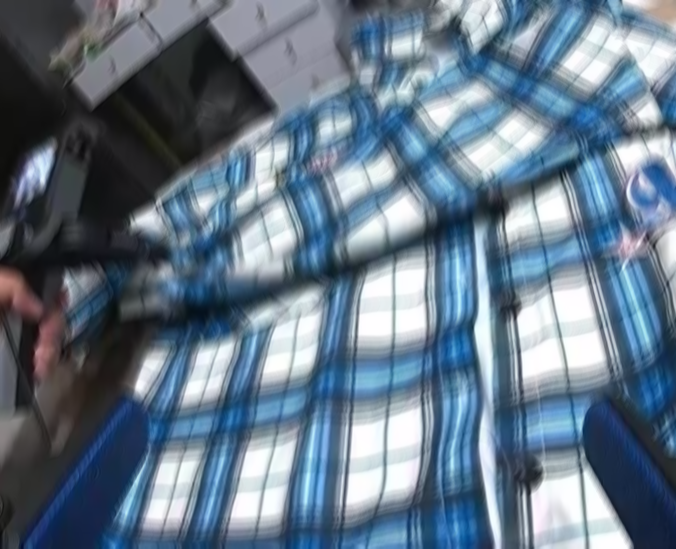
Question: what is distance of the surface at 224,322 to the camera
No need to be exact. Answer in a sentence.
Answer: Its depth is about 15 inches.

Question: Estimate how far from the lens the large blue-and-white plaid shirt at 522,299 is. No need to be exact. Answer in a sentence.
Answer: It's about 10 inches away.

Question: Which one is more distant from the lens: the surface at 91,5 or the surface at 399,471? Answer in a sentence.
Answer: The surface at 91,5 is the more distant one.

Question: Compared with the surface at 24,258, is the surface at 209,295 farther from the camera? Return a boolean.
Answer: true

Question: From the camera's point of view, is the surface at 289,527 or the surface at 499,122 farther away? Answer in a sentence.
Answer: The surface at 499,122 is more distant.

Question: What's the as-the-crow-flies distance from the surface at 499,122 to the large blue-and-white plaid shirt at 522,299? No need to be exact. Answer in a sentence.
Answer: That's roughly 6 inches.

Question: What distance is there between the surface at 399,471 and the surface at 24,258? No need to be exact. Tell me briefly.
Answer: Approximately 10 inches.

